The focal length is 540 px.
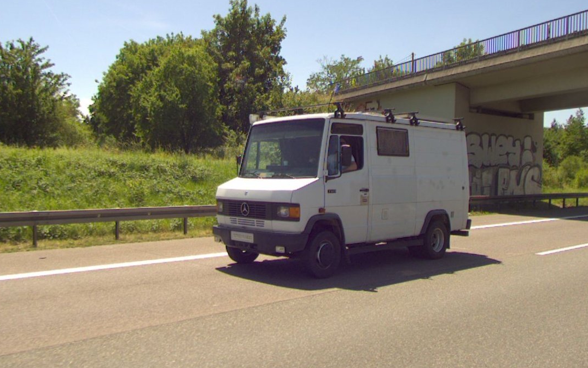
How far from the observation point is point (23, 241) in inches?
466

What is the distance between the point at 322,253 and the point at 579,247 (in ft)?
22.2

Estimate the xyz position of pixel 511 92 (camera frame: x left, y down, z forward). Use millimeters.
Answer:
(-10754, -4406, 28065)

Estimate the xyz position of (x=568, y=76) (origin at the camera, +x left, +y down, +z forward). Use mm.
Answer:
(-12150, -4604, 25285)

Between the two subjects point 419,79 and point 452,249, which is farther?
point 419,79

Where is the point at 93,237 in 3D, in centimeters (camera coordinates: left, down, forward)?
(473, 121, 1246)

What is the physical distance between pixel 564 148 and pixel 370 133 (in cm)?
7113

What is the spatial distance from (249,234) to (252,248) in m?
0.77

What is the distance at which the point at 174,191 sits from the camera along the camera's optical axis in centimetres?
1819

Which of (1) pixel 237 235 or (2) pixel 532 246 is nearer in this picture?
(1) pixel 237 235

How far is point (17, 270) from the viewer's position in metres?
8.21

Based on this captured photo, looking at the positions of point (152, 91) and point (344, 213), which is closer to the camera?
point (344, 213)

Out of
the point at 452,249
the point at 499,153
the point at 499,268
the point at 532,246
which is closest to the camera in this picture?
the point at 499,268

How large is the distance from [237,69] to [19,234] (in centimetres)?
2613

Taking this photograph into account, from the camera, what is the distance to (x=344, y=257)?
8519 mm

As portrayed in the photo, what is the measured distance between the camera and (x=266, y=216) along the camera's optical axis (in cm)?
880

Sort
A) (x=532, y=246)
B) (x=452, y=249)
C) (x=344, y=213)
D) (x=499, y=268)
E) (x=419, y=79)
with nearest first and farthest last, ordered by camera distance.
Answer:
(x=344, y=213)
(x=499, y=268)
(x=452, y=249)
(x=532, y=246)
(x=419, y=79)

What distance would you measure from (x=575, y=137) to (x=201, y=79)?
52.8 m

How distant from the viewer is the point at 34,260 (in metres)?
9.24

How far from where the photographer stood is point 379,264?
941 cm

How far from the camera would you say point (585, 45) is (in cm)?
2182

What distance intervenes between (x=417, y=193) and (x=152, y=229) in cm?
827

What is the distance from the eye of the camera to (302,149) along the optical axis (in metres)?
10.5
